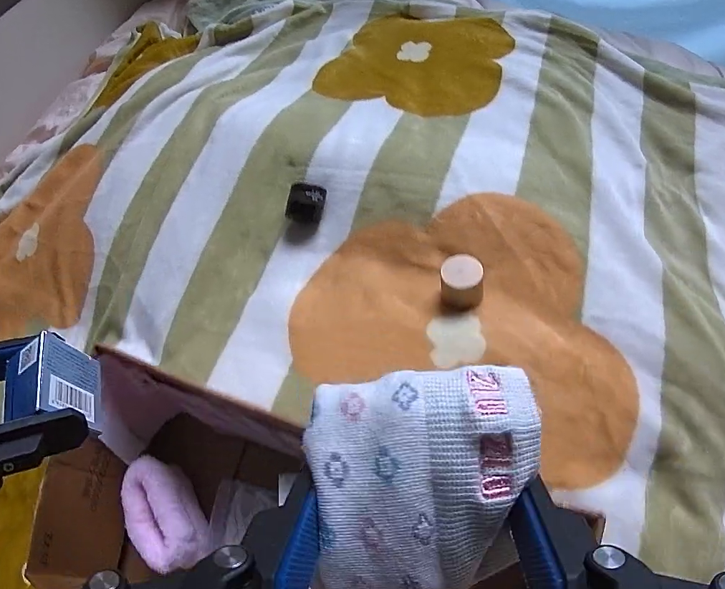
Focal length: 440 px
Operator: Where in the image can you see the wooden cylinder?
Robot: (461, 281)
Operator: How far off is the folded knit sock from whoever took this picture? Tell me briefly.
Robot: The folded knit sock is at a depth of 95 mm.
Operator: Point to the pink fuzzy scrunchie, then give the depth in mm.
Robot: (161, 522), 233 mm
